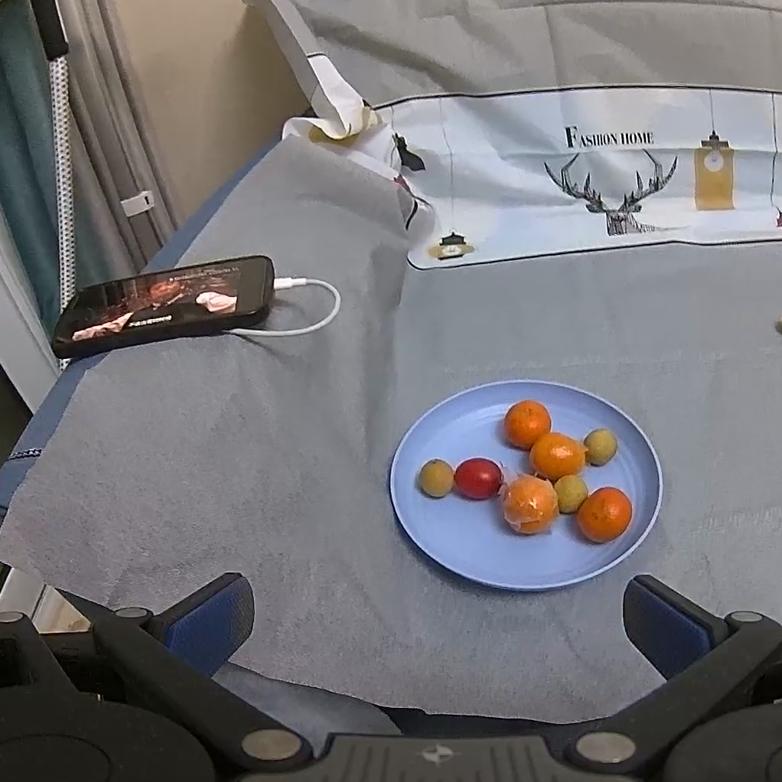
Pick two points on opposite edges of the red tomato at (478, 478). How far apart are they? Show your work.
Actual size ≈ 3.5 cm
Opposite edges: (454, 478), (502, 478)
Apparent size = 502 − 454 = 48 px
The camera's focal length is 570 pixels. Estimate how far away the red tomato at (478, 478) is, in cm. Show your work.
Distance = focal length × actual size ÷ apparent size = 570 × 3.5 ÷ 48 = 41.6 cm
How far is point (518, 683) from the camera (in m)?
0.327
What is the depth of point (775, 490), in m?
0.403
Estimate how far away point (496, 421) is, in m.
0.471
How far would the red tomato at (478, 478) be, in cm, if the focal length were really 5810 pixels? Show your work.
Distance = focal length × actual size ÷ apparent size = 5810 × 3.5 ÷ 48 = 423.6 cm
